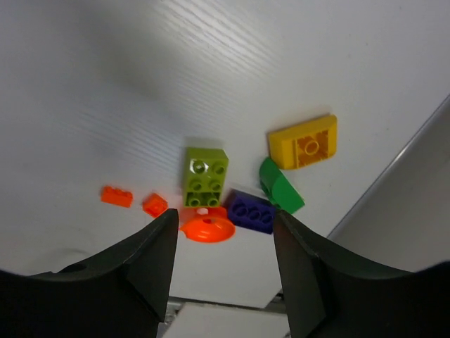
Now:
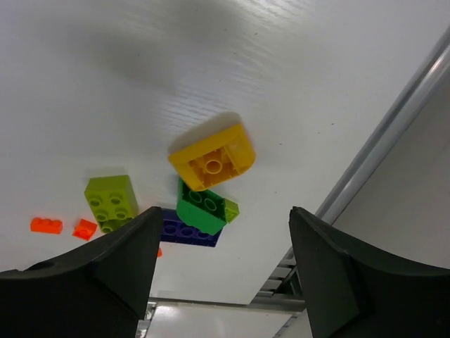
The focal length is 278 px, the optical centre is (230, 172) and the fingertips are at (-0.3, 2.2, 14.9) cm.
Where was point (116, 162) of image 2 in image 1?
[217, 134]
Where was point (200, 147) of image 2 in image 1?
[305, 128]
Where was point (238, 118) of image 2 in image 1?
[330, 111]
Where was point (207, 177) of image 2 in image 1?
[302, 157]
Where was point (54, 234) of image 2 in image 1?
[123, 207]
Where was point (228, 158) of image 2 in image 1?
[326, 142]
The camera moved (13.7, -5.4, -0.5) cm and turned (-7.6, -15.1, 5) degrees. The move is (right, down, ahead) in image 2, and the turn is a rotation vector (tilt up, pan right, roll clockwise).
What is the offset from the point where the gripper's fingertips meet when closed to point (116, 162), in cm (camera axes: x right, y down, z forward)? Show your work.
Same point in image 1: (217, 134)
Lens distortion: small
With the camera's turn undone = (217, 134) rotated by (7.6, 15.1, -5) degrees = (287, 92)
Disparity in x = 287 - 116 = 171 px
Pixels from centre = 287 - 230 = 57 px
Depth = (focal length * move right - pixels from centre * move ahead) / disparity = (278 * 13.7 - 57 * (-0.5)) / 171 = (3808.6 - (-28.5)) / 171 = 3837.1 / 171 = 22.4 cm
Right of the camera = (x - centre x) * depth / focal length = (116 - 230) * 22.4 / 278 = -9.2 cm
Down from the camera = (y - centre y) * depth / focal length = (162 - 172) * 22.4 / 278 = -0.8 cm
Offset = (right, down, depth) - fingertips = (-9.2, -0.8, 22.4) - (-0.3, 2.2, 14.9) = (-8.9, -3.0, 7.5) cm
Would the fingertips close on that exact spot? no
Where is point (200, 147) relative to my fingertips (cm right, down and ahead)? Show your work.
Same point in image 1: (305, 128)
Lens distortion: small
With the camera's turn undone = (305, 128) rotated by (7.6, 15.1, -5) degrees = (389, 70)
Disparity in x = 389 - 200 = 189 px
Pixels from centre = 389 - 230 = 159 px
Depth = (focal length * move right - pixels from centre * move ahead) / disparity = (278 * 13.7 - 159 * (-0.5)) / 189 = (3808.6 - (-79.5)) / 189 = 3888.1 / 189 = 20.6 cm
Right of the camera = (x - centre x) * depth / focal length = (200 - 230) * 20.6 / 278 = -2.2 cm
Down from the camera = (y - centre y) * depth / focal length = (147 - 172) * 20.6 / 278 = -1.9 cm
Offset = (right, down, depth) - fingertips = (-2.2, -1.9, 20.6) - (-0.3, 2.2, 14.9) = (-1.9, -4.1, 5.7) cm
Would the fingertips close on that exact spot? no
